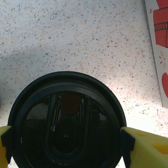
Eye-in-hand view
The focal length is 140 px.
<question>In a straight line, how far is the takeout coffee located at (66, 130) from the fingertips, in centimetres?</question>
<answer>About 0.3 cm.</answer>
